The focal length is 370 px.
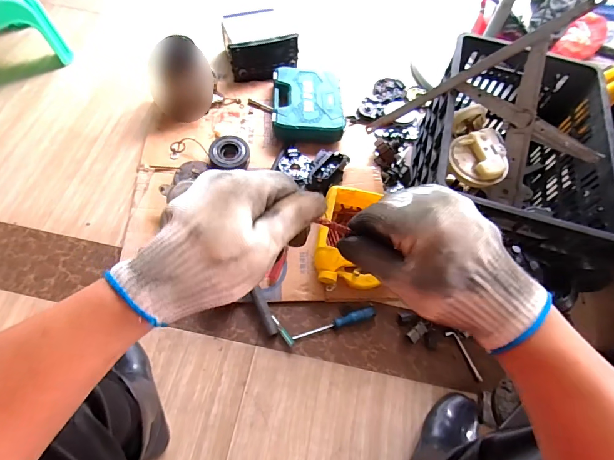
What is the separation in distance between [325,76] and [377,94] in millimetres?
179

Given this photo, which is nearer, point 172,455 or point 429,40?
point 172,455

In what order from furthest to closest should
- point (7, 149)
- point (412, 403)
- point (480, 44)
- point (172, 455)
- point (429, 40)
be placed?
point (429, 40) > point (7, 149) > point (480, 44) > point (412, 403) > point (172, 455)

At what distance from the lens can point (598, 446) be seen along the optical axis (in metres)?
0.218

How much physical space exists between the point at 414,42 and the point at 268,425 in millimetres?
1291

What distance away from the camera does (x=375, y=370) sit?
0.774 m

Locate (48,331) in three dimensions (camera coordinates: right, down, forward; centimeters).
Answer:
(-14.6, 5.7, 20.6)

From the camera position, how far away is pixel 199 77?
1.004 metres

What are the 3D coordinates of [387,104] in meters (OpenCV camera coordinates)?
(0.245, -0.381, 1.110)

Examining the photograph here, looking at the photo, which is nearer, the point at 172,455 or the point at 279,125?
the point at 172,455

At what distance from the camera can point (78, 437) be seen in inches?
12.10

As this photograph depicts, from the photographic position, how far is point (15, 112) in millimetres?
1055

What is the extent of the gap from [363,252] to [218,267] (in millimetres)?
107

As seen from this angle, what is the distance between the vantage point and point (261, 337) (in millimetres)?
785

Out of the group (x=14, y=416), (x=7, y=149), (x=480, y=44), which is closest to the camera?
(x=14, y=416)

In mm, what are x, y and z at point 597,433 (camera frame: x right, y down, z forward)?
(173, 121, 217)

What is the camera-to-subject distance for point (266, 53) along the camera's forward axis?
109.1 centimetres

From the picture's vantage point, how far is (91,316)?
209mm

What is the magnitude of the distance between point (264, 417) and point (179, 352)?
0.721ft

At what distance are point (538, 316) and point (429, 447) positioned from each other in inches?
22.10

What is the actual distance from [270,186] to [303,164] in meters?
0.762

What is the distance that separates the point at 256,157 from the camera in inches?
39.67

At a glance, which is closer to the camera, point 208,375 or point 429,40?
point 208,375
